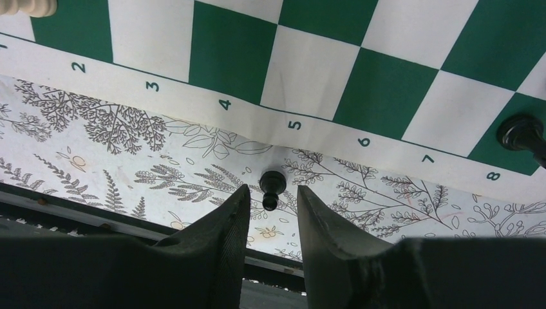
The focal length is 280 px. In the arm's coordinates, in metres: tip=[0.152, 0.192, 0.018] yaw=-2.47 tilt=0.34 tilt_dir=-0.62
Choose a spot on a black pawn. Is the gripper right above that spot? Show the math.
Black pawn: pixel (272, 180)
Where the gripper would land: (275, 180)
Gap right in the picture ≈ -0.002 m
Gap up in the picture ≈ 0.000 m
Picture right, in the arm's axes = (cos(yaw), sin(yaw)) = (cos(-2.47), sin(-2.47)) = (-0.783, -0.622)
Picture up, in the arm's axes = (-sin(yaw), cos(yaw)) = (0.622, -0.783)
Move = gap right × picture right + gap up × picture up = -0.002 × (-0.783, -0.622) + 0.000 × (0.622, -0.783) = (0.002, 0.001) m
Target = tip + move = (0.152, 0.192) + (0.002, 0.001) = (0.154, 0.193) m
Distance to move = √(0.002² + 0.001²) = 0.002 m
Lined up (within 0.02 m)? 0.002 < 0.02, so yes
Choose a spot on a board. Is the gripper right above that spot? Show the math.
Board: pixel (384, 84)
Where the gripper would land: (275, 180)
Gap right in the picture ≈ 0.050 m
Gap up in the picture ≈ 0.056 m
Picture right, in the arm's axes = (cos(yaw), sin(yaw)) = (cos(-2.47), sin(-2.47)) = (-0.783, -0.622)
Picture up, in the arm's axes = (-sin(yaw), cos(yaw)) = (0.622, -0.783)
Move = gap right × picture right + gap up × picture up = 0.050 × (-0.783, -0.622) + 0.056 × (0.622, -0.783) = (-0.004, -0.075) m
Target = tip + move = (0.152, 0.192) + (-0.004, -0.075) = (0.148, 0.117) m
Distance to move = √((-0.004)² + (-0.075)²) = 0.075 m
Lined up (within 0.02 m)? 0.075 ≥ 0.02, so no
